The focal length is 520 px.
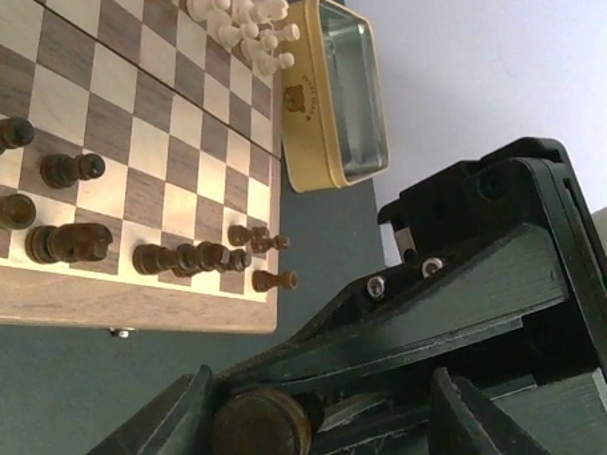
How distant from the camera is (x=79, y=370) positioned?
27.5 cm

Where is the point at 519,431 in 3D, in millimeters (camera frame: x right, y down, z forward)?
(28, 27, 68)

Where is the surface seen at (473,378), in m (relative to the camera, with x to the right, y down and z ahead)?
(0.044, 0.039, 0.133)

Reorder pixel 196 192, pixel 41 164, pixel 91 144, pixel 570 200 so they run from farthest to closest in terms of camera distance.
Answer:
pixel 196 192
pixel 91 144
pixel 41 164
pixel 570 200

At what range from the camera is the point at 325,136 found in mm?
491

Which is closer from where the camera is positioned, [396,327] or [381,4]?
[396,327]

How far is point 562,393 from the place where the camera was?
4.22 inches

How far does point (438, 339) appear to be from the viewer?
104mm

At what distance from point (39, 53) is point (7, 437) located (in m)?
0.173

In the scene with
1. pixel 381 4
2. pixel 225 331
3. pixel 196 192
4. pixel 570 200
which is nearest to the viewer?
pixel 570 200

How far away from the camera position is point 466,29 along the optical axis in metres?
0.720

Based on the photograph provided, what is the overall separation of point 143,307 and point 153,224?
4.8cm

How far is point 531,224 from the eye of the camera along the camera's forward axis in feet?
0.395

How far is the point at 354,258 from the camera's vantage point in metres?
0.671

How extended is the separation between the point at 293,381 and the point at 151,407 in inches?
1.07

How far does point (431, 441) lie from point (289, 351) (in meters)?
0.030

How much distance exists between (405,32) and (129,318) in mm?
626

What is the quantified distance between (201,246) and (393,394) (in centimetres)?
16.2

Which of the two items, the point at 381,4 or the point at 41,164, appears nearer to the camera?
the point at 41,164

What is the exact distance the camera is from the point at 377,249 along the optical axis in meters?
0.757

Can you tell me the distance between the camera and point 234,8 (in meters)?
0.402

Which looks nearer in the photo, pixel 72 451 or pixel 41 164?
pixel 41 164

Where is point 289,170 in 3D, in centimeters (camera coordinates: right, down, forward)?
(-1.3, -5.5, 51.4)
